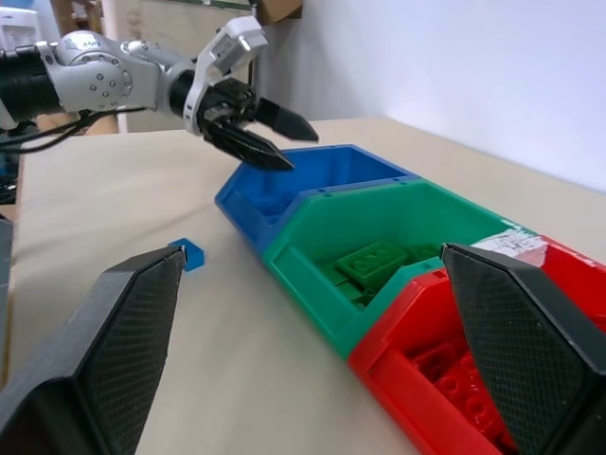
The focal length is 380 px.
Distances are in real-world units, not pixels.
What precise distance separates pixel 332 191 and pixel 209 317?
141mm

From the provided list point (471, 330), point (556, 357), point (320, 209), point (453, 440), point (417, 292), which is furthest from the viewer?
point (320, 209)

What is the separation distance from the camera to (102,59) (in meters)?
0.318

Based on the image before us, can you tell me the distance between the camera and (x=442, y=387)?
0.196 meters

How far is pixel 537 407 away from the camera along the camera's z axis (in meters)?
0.065

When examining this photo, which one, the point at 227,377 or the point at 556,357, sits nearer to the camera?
the point at 556,357

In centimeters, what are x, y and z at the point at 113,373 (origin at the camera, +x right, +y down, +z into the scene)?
(-3.1, 2.5, 6.2)

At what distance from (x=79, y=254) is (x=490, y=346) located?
0.358m

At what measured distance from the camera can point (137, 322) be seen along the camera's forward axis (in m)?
0.071

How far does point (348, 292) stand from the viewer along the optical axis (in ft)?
0.967

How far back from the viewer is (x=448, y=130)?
2.780 feet

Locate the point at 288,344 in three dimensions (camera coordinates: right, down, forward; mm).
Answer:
(-7, 84, 264)

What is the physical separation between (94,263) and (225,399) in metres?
0.189

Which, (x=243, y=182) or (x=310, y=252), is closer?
(x=310, y=252)

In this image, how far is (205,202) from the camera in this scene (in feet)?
1.486

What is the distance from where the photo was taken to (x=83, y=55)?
12.17 inches

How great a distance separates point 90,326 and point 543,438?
79mm

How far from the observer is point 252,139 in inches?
13.37

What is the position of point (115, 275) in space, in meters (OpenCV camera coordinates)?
(-0.036, 0.010, 0.074)

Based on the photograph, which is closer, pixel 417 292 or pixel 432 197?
pixel 417 292

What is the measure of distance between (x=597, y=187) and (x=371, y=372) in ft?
2.101

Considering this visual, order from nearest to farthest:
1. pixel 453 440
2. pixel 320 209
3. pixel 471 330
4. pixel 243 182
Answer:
pixel 471 330 < pixel 453 440 < pixel 320 209 < pixel 243 182

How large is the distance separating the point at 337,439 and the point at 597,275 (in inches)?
8.05
